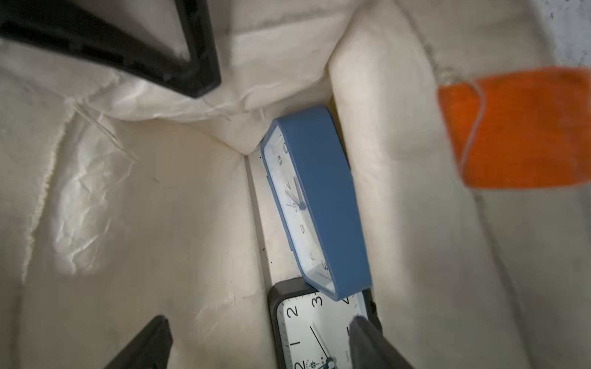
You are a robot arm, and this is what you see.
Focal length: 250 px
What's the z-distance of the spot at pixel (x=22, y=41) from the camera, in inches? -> About 2.4 in from the camera.
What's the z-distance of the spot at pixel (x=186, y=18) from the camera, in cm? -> 8.4 cm, roughly.
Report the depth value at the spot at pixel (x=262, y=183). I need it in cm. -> 29.0 cm.
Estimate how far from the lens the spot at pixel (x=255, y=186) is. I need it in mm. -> Looks like 288 mm.
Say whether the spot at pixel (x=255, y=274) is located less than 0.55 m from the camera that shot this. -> Yes
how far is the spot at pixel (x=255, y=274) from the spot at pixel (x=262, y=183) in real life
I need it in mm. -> Just about 95 mm.
